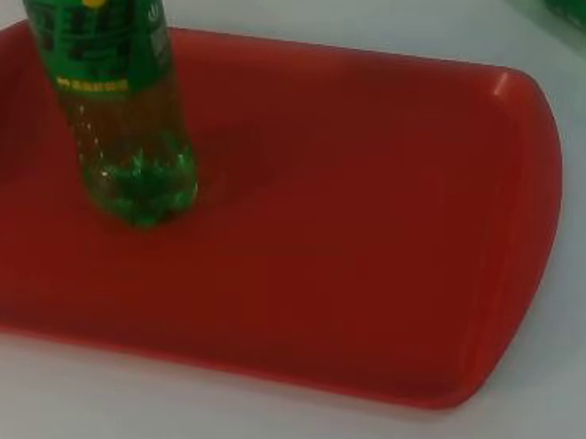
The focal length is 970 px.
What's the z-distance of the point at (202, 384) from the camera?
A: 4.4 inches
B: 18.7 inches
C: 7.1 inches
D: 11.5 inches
B
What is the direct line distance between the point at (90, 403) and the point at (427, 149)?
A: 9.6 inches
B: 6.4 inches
A
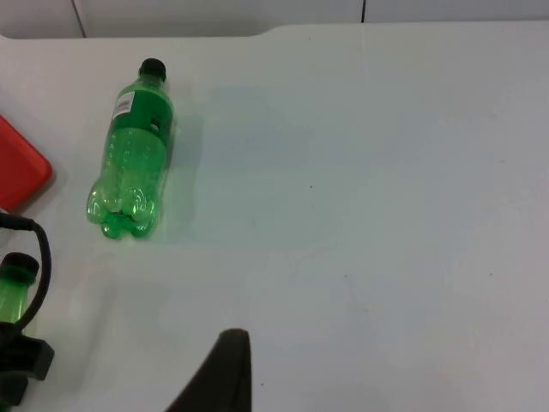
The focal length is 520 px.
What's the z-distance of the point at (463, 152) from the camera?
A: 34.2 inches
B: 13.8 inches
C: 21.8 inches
C
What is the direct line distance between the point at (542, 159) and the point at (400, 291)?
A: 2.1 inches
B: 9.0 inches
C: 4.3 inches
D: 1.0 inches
B
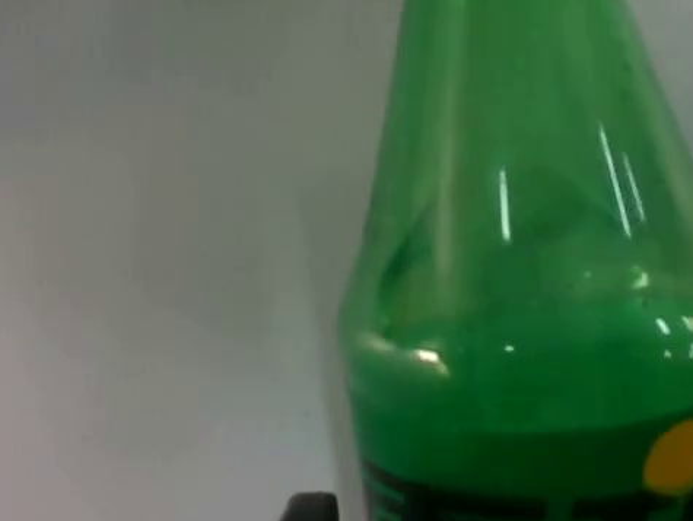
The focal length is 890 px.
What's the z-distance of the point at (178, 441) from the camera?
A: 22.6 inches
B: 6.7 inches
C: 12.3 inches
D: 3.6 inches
B
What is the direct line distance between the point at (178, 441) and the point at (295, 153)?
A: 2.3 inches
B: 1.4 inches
A
